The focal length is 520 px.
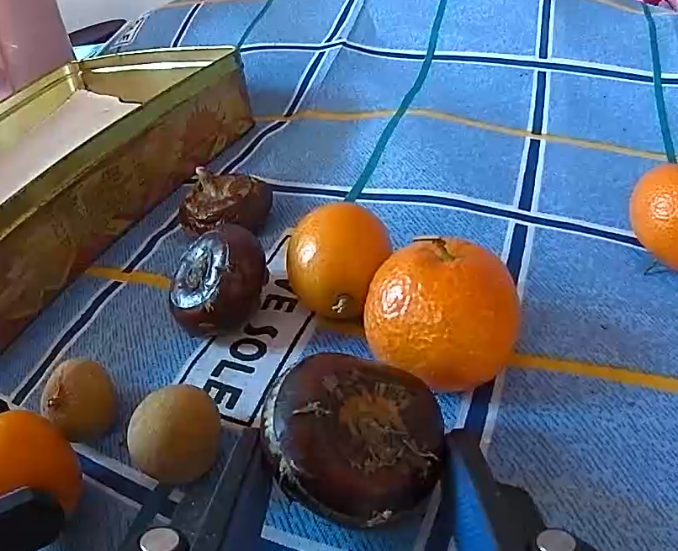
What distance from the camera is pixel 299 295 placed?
0.569ft

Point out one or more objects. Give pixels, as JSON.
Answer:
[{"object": "dark brown water chestnut", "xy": [356, 437]}]

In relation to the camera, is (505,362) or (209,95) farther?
(209,95)

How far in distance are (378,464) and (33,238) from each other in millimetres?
176

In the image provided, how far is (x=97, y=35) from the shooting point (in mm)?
1780

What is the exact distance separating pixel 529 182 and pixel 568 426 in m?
0.13

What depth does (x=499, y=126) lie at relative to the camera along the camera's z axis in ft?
0.88

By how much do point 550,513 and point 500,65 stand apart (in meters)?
0.28

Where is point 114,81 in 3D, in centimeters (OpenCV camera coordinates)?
(-17.9, -15.7, 36.5)

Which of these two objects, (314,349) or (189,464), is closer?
(189,464)

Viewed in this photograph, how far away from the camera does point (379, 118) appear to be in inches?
11.20

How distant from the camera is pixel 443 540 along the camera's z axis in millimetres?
113

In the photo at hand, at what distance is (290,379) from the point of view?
0.11 meters

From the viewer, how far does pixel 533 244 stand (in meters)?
0.19

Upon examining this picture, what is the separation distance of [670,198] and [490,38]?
0.21 metres

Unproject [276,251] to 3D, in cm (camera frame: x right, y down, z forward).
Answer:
(-2.5, -1.0, 21.0)

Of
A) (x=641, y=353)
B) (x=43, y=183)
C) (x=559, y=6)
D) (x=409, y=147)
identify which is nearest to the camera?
(x=641, y=353)

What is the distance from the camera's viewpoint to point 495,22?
1.045 ft
